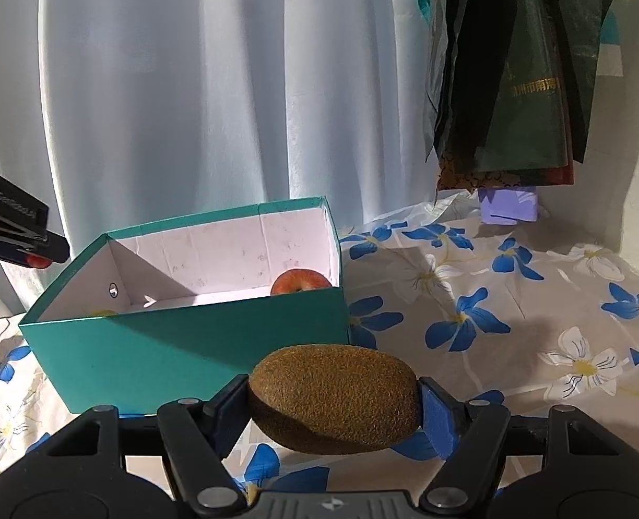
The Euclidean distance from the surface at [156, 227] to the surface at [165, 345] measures 219 mm.
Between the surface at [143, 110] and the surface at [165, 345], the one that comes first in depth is the surface at [165, 345].
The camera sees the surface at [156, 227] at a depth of 444 mm.
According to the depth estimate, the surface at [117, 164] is 472 mm from the camera.
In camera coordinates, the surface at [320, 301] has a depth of 261 mm.
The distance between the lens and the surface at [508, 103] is 337 mm.
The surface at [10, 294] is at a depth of 493 mm.
